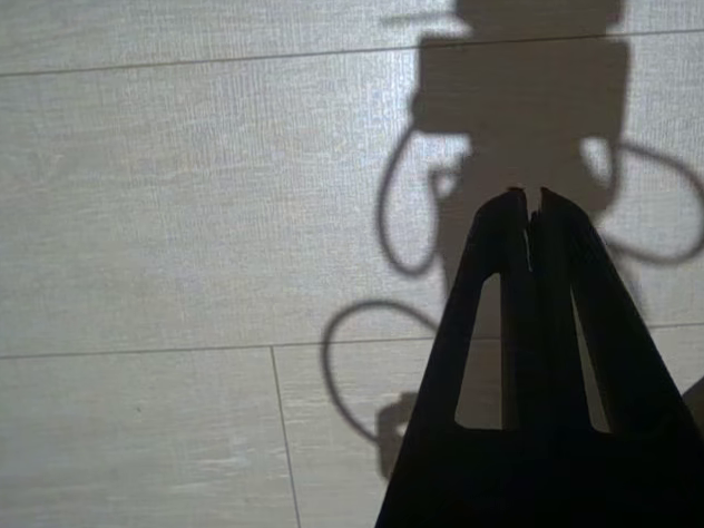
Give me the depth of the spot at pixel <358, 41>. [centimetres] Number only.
45.4
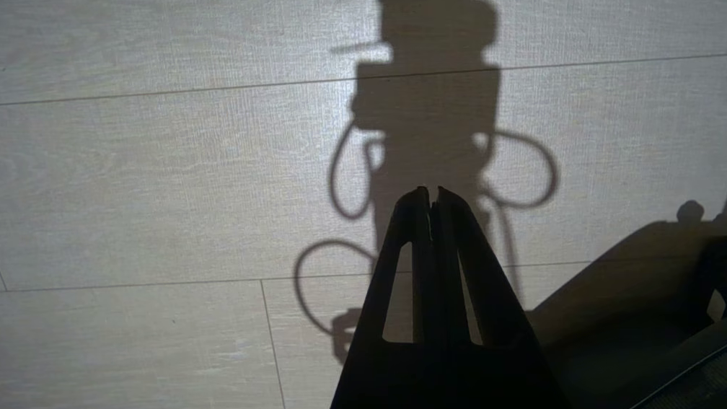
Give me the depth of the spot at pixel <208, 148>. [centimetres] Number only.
46.5
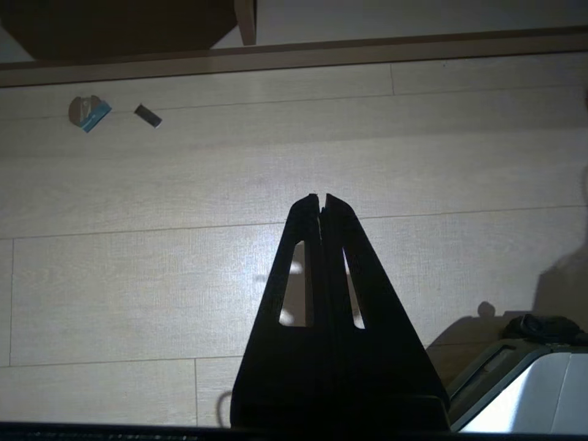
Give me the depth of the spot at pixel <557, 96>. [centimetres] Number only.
64.4
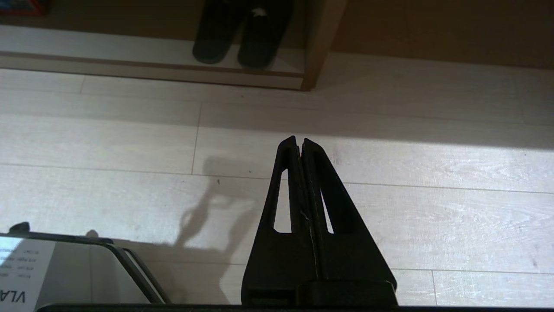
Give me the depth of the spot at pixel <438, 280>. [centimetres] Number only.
63.9
